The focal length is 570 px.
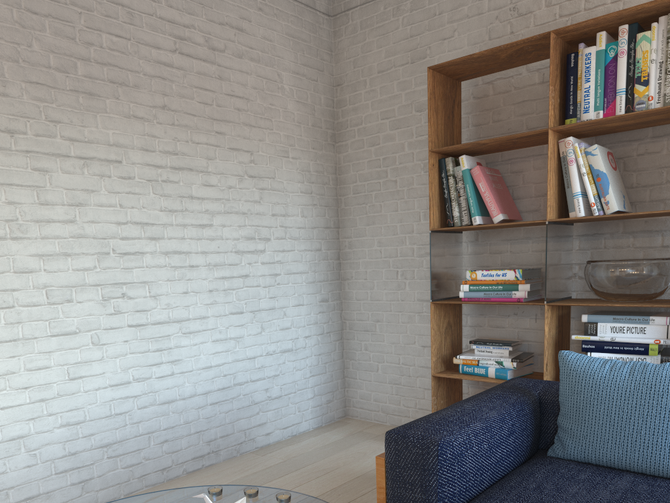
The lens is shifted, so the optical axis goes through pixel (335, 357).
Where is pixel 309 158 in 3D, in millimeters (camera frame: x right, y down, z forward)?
(-170, -1346, 3846)

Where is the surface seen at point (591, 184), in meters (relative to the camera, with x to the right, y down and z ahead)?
(1.20, -0.81, 2.68)

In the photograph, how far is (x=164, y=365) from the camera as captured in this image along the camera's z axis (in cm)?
313

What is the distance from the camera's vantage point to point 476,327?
3.55m

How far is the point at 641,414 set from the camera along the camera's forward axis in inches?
75.4

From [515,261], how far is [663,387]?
158cm

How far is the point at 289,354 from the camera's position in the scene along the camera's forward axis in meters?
3.84

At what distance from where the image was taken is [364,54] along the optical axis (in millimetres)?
3777

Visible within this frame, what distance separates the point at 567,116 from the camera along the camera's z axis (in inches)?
107

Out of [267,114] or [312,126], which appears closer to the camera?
[267,114]

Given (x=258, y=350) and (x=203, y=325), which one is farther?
(x=258, y=350)

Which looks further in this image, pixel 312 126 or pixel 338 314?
pixel 338 314

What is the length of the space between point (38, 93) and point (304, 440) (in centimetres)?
244

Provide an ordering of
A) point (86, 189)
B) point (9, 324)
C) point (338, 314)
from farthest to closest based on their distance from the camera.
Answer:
point (338, 314) → point (86, 189) → point (9, 324)

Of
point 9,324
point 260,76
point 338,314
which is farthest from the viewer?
point 338,314

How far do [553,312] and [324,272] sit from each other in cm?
169

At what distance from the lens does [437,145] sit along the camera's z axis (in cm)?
317

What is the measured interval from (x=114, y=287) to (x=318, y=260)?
1.53m

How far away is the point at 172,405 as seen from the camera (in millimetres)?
3181

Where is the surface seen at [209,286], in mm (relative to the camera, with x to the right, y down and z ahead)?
(-727, -414, 3310)

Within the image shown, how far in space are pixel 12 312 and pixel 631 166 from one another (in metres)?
3.03

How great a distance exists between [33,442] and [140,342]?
702 millimetres

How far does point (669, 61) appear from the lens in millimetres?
2410
